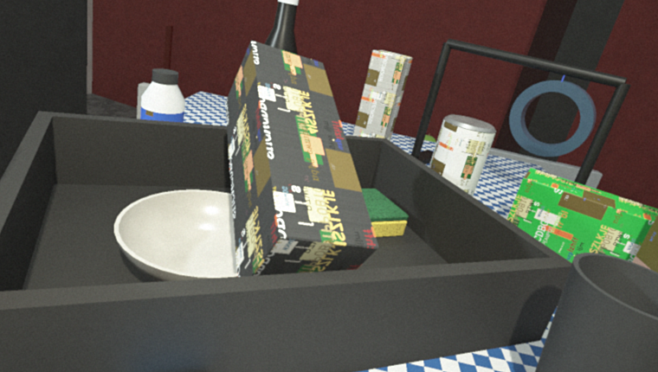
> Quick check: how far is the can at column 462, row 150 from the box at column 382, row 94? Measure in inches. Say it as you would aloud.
six inches
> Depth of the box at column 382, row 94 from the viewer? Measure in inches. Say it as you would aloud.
twenty-five inches
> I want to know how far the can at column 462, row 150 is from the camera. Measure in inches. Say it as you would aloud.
twenty-two inches
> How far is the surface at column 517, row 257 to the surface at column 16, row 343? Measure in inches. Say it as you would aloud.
fourteen inches
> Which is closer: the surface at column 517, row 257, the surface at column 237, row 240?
the surface at column 237, row 240
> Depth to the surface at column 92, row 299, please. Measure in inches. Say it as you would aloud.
eight inches
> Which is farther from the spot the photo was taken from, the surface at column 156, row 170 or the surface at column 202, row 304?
the surface at column 156, row 170
